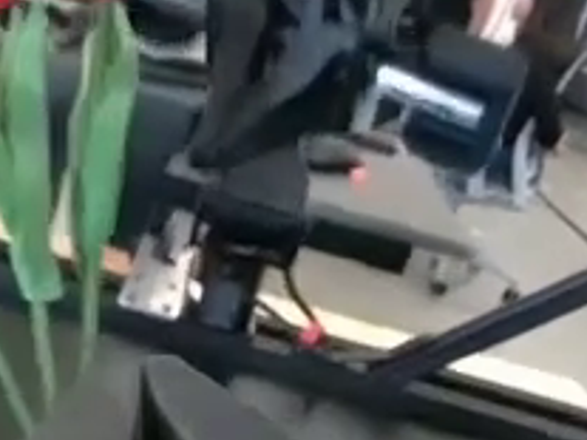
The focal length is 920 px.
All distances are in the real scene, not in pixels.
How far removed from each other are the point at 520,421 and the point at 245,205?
0.283 metres

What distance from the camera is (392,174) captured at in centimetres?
135.6

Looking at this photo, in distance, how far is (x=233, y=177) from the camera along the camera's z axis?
71.9 centimetres

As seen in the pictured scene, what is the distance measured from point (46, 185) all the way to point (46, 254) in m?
0.023

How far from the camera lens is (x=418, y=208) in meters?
1.206

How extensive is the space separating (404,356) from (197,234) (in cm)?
19.0

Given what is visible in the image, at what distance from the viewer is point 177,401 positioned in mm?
90

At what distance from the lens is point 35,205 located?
28.5cm

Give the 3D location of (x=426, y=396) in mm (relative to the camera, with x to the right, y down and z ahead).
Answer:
(100, 141, 781)

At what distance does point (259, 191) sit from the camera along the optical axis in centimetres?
72.0

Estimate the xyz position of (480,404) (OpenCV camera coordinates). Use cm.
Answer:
(14.3, 14.9, 79.7)

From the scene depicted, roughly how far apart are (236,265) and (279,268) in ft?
0.113

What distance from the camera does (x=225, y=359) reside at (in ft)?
2.467

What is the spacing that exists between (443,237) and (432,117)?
70.0cm

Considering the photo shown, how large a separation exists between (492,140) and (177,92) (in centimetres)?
68.1

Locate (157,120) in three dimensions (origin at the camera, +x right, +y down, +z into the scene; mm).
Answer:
(-159, -115, 1061)

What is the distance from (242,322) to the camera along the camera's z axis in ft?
2.527

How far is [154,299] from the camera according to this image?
0.772 meters
